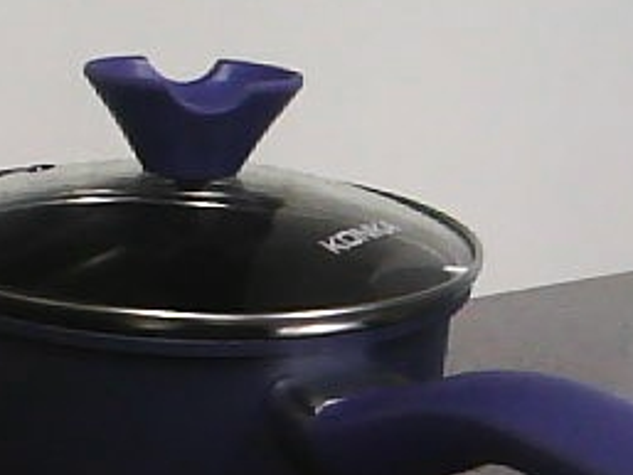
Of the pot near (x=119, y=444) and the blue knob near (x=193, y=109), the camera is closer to the pot.
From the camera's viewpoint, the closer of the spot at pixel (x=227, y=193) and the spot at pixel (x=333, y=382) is the spot at pixel (x=333, y=382).
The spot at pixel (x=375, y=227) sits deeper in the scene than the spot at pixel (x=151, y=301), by 5 cm.
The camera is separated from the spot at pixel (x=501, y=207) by 81 cm.
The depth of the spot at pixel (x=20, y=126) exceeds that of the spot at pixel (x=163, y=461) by 32 cm.
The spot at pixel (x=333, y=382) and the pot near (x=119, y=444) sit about 5 cm from each other.
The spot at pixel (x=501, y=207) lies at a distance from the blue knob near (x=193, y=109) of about 51 cm.
